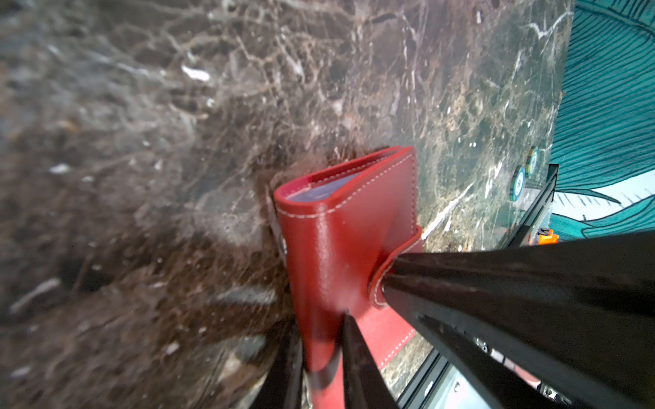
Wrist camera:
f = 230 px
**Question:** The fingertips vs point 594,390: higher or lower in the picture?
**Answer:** Higher

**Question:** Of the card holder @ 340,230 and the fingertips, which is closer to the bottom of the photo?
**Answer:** The fingertips

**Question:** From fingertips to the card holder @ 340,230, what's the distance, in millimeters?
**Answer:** About 47 mm

